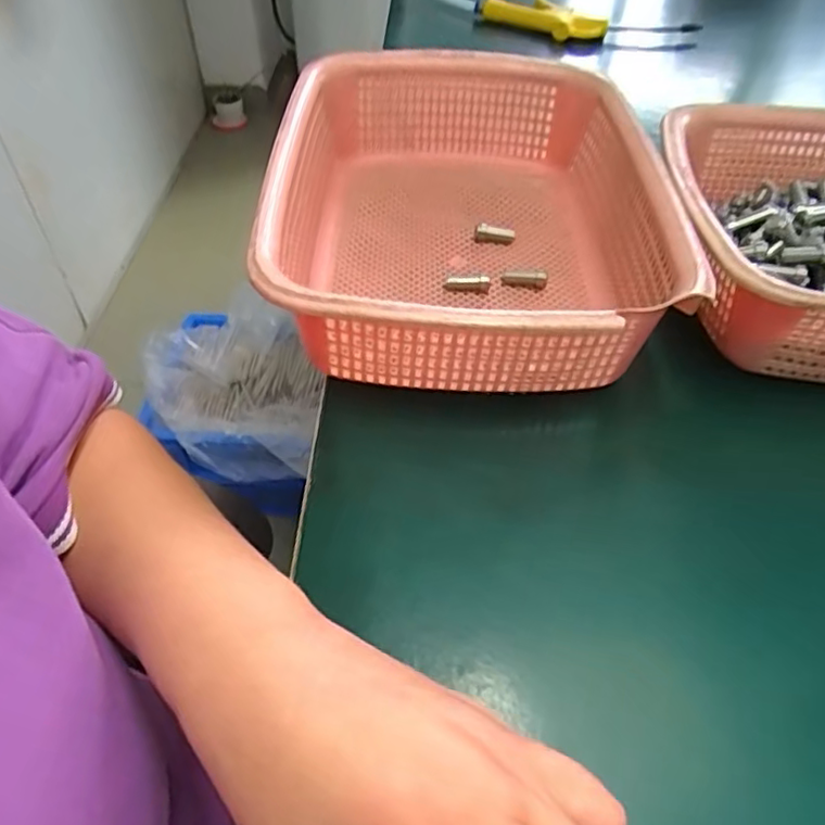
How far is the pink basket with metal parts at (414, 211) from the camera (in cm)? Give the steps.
Opposite edges: (246, 260), (709, 263)
Physical span ≈ 28.0 cm
Span in pixels = √((709 − 246)² + (263 − 260)²) = 463 px
Focal length ≈ 670 px
Depth = focal length × physical span / span in pixels = 670 × 28.0 / 463 = 40.5 cm
